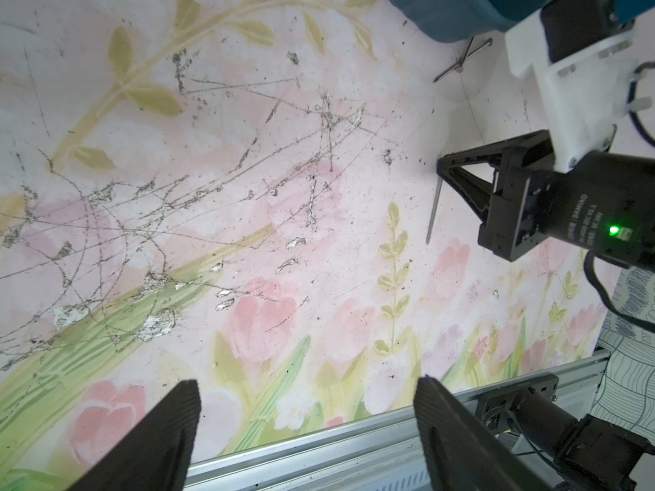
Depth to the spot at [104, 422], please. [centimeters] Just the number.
19.2
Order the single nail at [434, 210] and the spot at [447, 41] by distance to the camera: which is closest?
spot at [447, 41]
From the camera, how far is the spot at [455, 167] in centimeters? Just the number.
26.9
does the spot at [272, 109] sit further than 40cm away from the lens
No
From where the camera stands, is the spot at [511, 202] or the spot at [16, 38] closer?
spot at [16, 38]
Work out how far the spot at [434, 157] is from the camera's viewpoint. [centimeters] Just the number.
27.8
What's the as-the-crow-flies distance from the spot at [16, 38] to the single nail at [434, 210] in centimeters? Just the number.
32.5
